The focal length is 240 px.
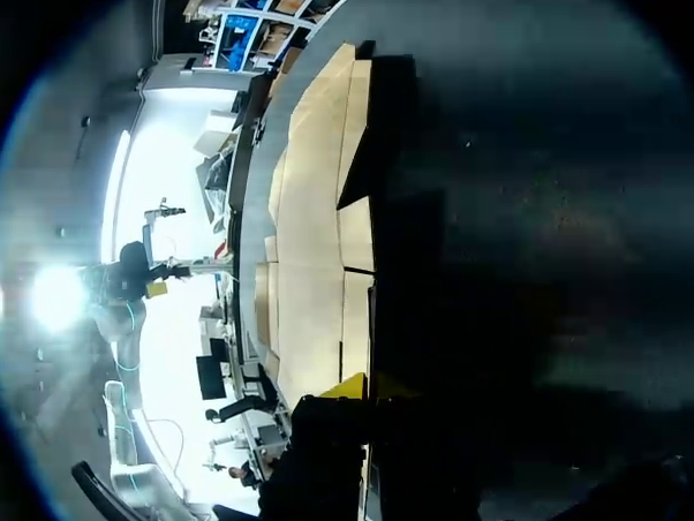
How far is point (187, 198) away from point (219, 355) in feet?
6.970

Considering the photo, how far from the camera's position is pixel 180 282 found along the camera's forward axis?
263.4cm

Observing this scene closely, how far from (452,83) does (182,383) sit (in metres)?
3.781

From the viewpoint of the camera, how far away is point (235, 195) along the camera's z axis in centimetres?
174.4

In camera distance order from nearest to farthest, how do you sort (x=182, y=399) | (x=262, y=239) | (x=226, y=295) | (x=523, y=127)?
(x=523, y=127), (x=262, y=239), (x=226, y=295), (x=182, y=399)

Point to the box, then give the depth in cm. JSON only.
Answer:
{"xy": [308, 250], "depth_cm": 21.5}

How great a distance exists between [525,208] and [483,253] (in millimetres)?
25

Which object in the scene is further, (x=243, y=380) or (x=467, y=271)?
(x=243, y=380)

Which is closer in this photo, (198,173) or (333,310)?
(333,310)

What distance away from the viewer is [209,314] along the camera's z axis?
160.2 centimetres

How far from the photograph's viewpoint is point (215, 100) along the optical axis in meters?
2.517

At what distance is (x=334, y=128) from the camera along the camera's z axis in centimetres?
18.5

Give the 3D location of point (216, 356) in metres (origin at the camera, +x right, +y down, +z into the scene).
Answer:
(-1.812, 1.256, 2.769)

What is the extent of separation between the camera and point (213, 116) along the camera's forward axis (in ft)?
7.773

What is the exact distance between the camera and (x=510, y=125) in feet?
0.228

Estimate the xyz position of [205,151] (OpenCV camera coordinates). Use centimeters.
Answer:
(-192.2, -150.0, 264.0)

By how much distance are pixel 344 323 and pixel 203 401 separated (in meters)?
3.655

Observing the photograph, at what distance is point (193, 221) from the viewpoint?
266.9 centimetres
